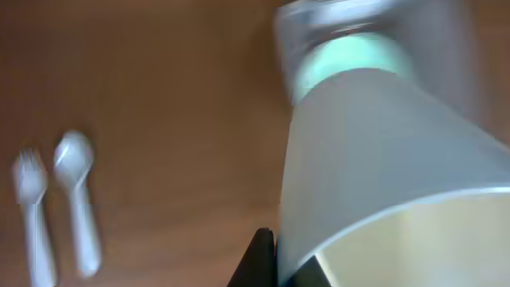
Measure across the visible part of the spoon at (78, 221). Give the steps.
True span ≈ 16.9 cm
Endpoints: (71, 131), (83, 276)
Span in the image = √((83 − 71)² + (276 − 131)²) = 145 px
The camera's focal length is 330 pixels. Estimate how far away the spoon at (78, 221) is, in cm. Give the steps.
Depth = focal length × true span ÷ span in the image = 330 × 16.9 ÷ 145 = 38.5 cm
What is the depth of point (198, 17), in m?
0.40
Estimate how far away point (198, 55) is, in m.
0.40
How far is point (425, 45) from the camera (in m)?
0.43
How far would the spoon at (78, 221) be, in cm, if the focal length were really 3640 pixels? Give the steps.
Depth = focal length × true span ÷ span in the image = 3640 × 16.9 ÷ 145 = 424.2 cm
